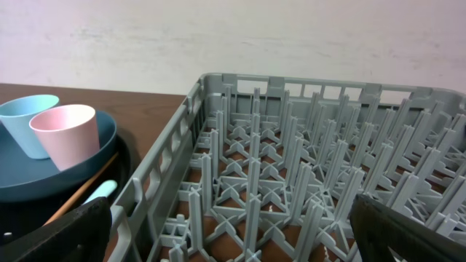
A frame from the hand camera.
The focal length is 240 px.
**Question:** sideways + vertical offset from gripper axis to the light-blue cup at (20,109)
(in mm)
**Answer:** 320 millimeters left, 47 millimeters down

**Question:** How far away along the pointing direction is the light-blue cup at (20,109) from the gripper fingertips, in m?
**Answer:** roughly 0.260 meters

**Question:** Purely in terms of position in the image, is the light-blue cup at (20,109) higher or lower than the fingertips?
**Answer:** higher

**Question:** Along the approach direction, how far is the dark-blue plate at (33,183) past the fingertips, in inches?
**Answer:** roughly 5.7 inches

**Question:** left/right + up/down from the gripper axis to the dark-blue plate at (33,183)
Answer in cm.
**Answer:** 22.7 centimeters left, 9.5 centimeters down

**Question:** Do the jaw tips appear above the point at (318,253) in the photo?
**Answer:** yes

